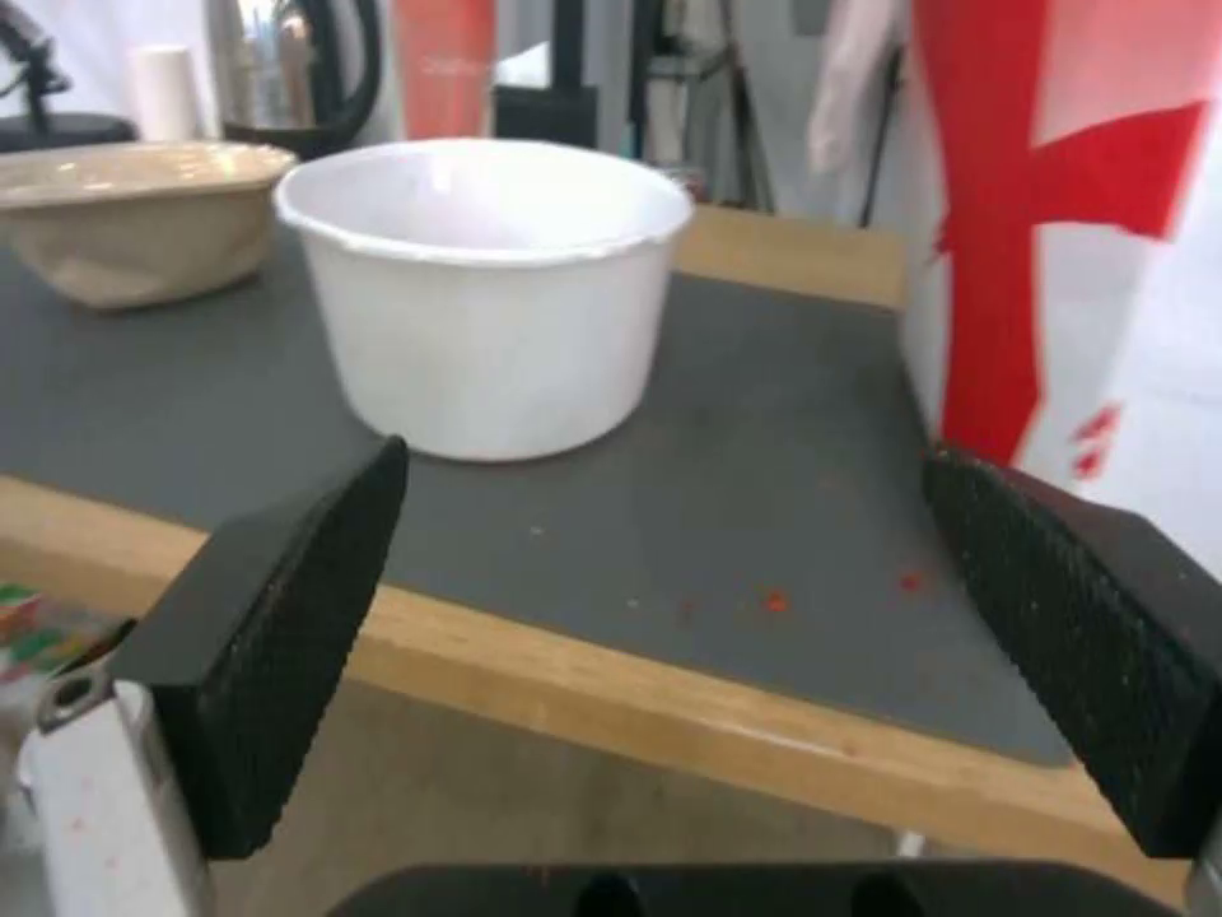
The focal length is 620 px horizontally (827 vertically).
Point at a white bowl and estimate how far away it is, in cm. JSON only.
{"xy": [491, 293], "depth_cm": 28.0}
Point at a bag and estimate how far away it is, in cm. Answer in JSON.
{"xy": [1057, 191], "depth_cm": 22.0}
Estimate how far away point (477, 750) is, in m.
1.136
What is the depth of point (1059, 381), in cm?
22.5
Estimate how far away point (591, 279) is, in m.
0.293
